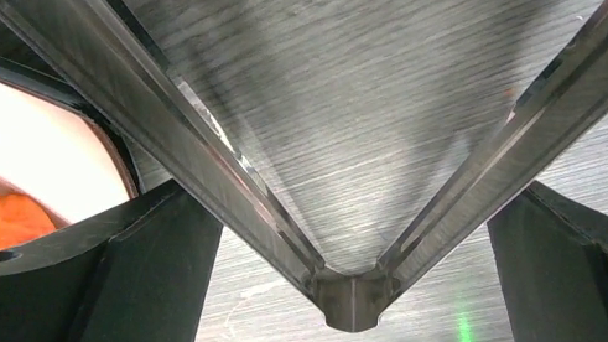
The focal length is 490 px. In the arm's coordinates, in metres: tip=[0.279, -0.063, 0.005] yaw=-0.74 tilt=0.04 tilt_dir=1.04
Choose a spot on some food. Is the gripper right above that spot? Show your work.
Food: at (5, 221)
Going straight down, the gripper lands at: (353, 167)
Error right in the picture ≈ -0.095 m
Error up in the picture ≈ 0.004 m
Picture right, in the arm's axes = (cos(yaw), sin(yaw)) = (cos(-0.74), sin(-0.74)) = (0.738, -0.674)
Picture up, in the arm's axes = (-sin(yaw), cos(yaw)) = (0.674, 0.738)
Move = error right × picture right + error up × picture up = -0.095 × (0.738, -0.674) + 0.004 × (0.674, 0.738) = (-0.067, 0.067) m
Goal = tip + move = (0.279, -0.063) + (-0.067, 0.067) = (0.212, 0.004) m
Distance to move = √((-0.067)² + 0.067²) = 0.095 m
Lined up (within 0.02 m)? 0.095 ≥ 0.02, so no
